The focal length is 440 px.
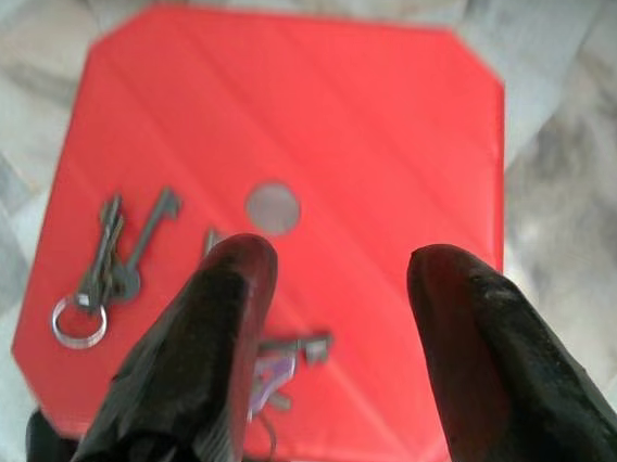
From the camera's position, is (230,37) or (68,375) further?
(230,37)

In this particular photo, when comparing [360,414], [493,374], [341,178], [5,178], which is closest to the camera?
[493,374]

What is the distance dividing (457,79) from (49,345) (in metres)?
0.26

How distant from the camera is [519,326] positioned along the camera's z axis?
6.2 centimetres

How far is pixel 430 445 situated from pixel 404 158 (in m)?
0.14

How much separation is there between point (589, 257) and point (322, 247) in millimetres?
588

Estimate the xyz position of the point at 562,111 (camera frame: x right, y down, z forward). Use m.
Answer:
(0.413, -0.195, 0.693)

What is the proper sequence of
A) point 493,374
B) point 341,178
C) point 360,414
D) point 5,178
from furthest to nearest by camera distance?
point 5,178 → point 341,178 → point 360,414 → point 493,374

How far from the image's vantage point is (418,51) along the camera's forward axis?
0.25 meters

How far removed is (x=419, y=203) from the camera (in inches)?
8.94

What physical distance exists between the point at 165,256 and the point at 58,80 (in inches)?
26.70

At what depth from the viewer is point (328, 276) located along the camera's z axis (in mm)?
218

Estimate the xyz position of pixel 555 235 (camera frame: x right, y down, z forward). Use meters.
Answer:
(0.375, 0.007, 0.648)

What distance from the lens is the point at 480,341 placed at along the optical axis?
0.210ft

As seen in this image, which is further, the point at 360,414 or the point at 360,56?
the point at 360,56

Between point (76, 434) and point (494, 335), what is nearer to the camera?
point (494, 335)

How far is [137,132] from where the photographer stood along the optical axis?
0.24m

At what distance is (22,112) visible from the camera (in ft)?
2.36

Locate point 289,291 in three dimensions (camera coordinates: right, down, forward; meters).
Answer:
(-0.009, 0.030, 0.217)

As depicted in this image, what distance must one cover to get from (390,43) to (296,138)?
8.0 centimetres

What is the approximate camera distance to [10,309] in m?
0.64

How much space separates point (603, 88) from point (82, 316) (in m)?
0.82

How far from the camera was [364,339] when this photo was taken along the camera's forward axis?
21.0 cm
